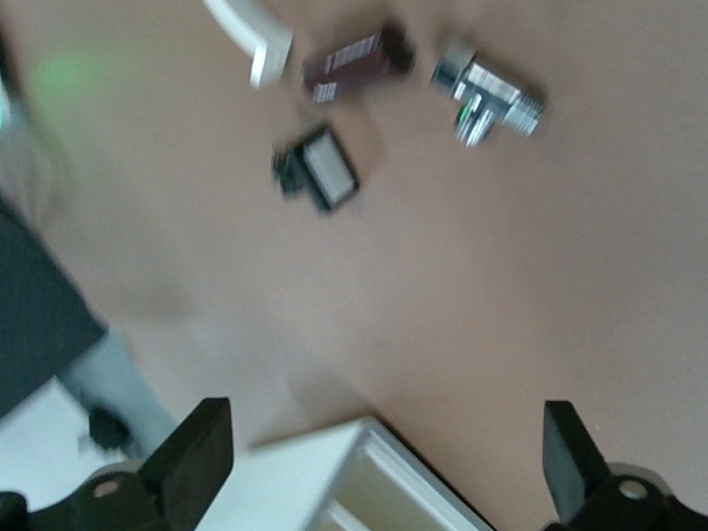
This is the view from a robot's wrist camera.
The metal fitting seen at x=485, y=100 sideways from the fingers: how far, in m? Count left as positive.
-0.042
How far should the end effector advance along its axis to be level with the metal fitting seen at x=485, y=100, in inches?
4.3
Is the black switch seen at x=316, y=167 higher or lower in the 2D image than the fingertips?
higher
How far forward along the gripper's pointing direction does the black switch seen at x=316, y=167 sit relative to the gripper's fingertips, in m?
0.179
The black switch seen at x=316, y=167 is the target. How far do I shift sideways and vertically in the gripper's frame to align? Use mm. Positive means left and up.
+56, +86
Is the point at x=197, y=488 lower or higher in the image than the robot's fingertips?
lower
